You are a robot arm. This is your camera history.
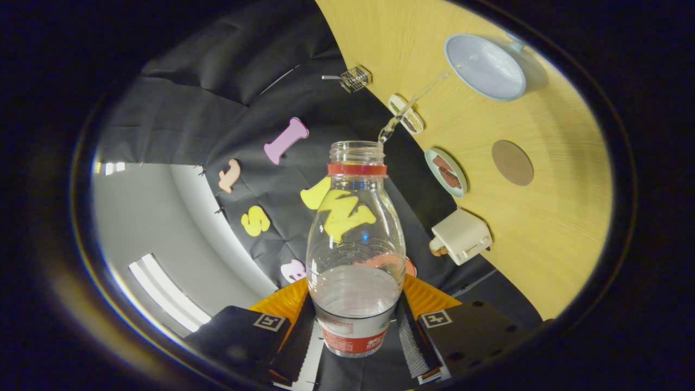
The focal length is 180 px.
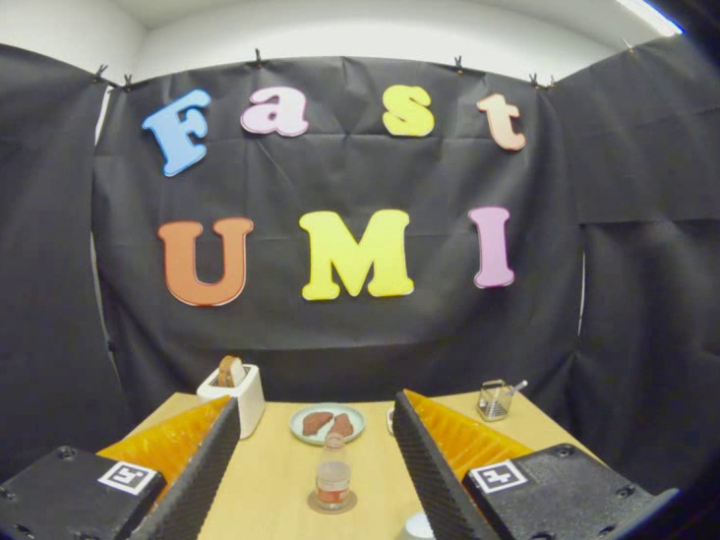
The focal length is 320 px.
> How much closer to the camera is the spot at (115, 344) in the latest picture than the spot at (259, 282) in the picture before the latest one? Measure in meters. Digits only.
0.521
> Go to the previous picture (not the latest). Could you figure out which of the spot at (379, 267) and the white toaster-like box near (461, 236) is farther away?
white toaster-like box near (461, 236)
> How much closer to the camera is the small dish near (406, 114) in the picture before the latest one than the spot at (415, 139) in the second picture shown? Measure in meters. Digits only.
0.578
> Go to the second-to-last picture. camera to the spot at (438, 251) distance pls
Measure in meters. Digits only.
0.589
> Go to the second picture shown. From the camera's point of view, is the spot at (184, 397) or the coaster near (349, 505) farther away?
spot at (184, 397)
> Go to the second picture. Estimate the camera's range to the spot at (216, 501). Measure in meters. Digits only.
0.413
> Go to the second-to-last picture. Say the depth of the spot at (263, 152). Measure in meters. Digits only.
0.956
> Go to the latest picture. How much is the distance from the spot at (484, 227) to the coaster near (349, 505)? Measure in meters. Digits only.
1.022
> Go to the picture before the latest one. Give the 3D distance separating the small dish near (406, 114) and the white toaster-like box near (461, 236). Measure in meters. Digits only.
0.471
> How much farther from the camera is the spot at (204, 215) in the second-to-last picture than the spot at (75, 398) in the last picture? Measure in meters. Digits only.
0.759
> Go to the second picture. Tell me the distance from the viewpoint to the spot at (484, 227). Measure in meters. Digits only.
1.072
